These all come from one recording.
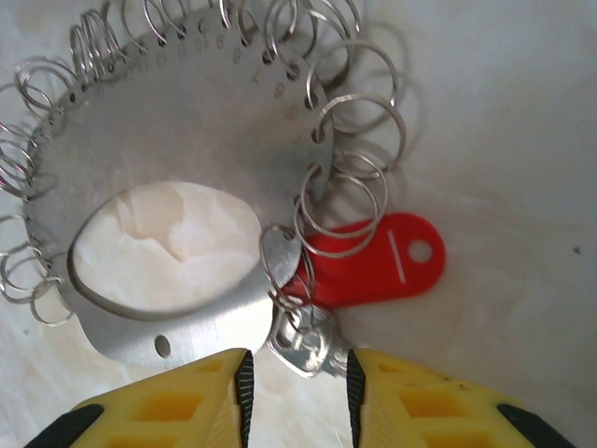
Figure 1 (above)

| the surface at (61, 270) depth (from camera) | 174 millimetres |
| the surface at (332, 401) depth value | 112 millimetres |
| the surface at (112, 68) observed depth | 142 millimetres |
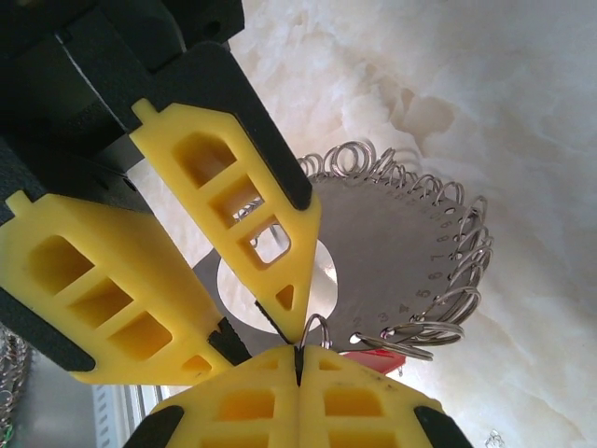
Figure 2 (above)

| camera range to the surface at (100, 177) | 104 millimetres |
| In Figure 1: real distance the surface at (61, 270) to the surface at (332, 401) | 142 millimetres |
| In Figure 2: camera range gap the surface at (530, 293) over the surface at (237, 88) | 77 millimetres |
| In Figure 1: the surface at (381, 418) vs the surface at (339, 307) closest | the surface at (381, 418) |
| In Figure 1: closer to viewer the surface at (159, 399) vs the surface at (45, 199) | the surface at (159, 399) |
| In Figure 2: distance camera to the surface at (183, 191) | 76 millimetres |
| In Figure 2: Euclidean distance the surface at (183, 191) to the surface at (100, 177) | 43 millimetres |
